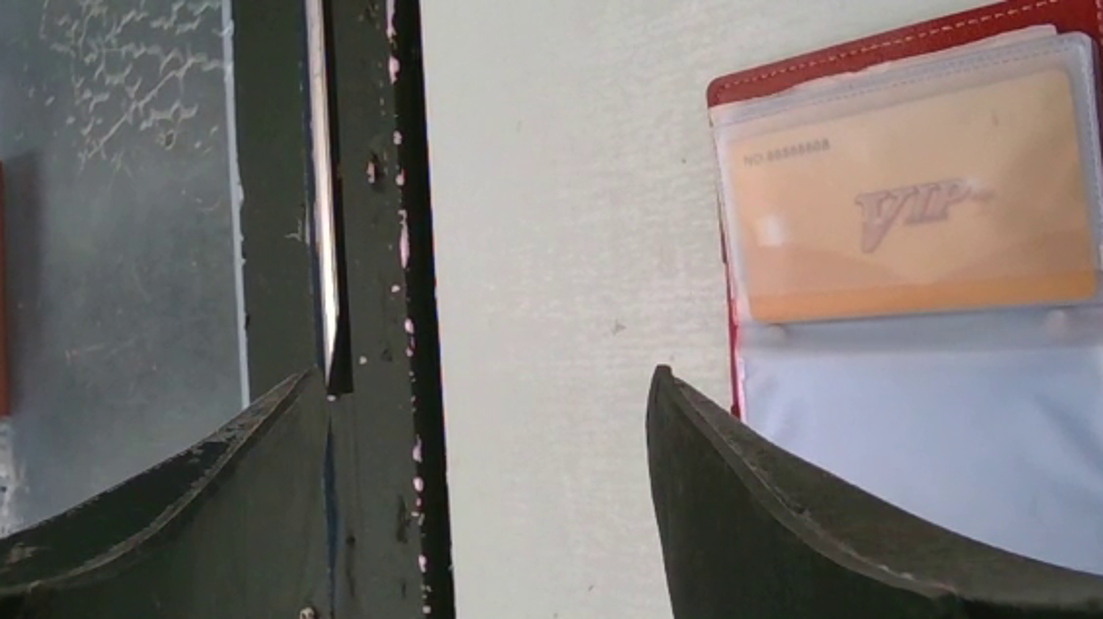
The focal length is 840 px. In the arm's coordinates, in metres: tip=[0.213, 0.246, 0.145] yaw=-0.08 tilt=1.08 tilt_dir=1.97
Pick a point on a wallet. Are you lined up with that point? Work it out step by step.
Wallet: at (936, 436)
Where the gripper would land if lowered straight down: (769, 358)
Offset right in the image ~ 0.046 m
Offset up in the image ~ -0.018 m
Image right, in the arm's axes = (cos(yaw), sin(yaw)) = (cos(-0.08), sin(-0.08)) = (0.997, -0.080)
Image up, in the arm's axes = (-sin(yaw), cos(yaw)) = (0.080, 0.997)
Move = offset right * image right + offset up * image up = 0.046 * (0.997, -0.080) + (-0.018) * (0.080, 0.997) = (0.044, -0.022) m
Target = tip + move = (0.213, 0.246) + (0.044, -0.022) = (0.257, 0.224) m
Length of the move = sqrt(0.044**2 + (-0.022)**2) = 0.049 m
Lined up (within 0.02 m)? 0.049 >= 0.02, so no
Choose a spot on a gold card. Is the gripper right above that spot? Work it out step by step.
Gold card: at (918, 203)
Where the gripper would land if lowered straight down: (769, 358)
Offset right in the image ~ 0.043 m
Offset up in the image ~ 0.043 m
Image right, in the arm's axes = (cos(yaw), sin(yaw)) = (cos(-0.08), sin(-0.08)) = (0.997, -0.080)
Image up, in the arm's axes = (-sin(yaw), cos(yaw)) = (0.080, 0.997)
Move = offset right * image right + offset up * image up = 0.043 * (0.997, -0.080) + 0.043 * (0.080, 0.997) = (0.046, 0.039) m
Target = tip + move = (0.213, 0.246) + (0.046, 0.039) = (0.259, 0.285) m
Length of the move = sqrt(0.046**2 + 0.039**2) = 0.060 m
Lined up (within 0.02 m)? 0.060 >= 0.02, so no
